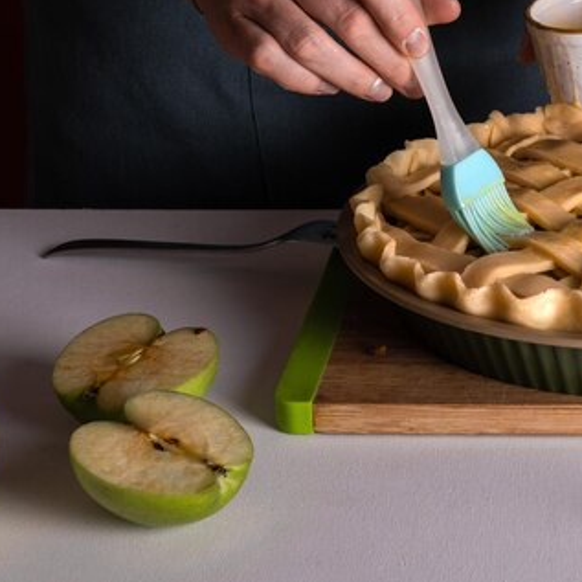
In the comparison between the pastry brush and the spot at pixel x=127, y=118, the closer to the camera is the pastry brush.
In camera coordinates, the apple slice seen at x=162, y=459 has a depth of 1.08 metres.
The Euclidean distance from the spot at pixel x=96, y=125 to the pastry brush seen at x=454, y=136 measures 0.41 metres.
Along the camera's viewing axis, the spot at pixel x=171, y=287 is 1.30 metres out.
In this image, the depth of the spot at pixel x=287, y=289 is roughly 1.30 metres.
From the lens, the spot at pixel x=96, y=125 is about 1.55 metres away.
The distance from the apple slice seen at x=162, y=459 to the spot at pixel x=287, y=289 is 0.23 metres.
